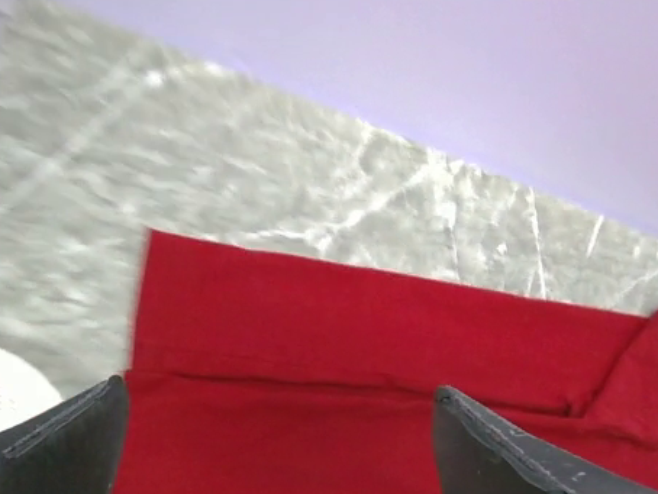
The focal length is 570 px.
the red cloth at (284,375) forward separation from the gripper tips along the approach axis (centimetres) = 17.7
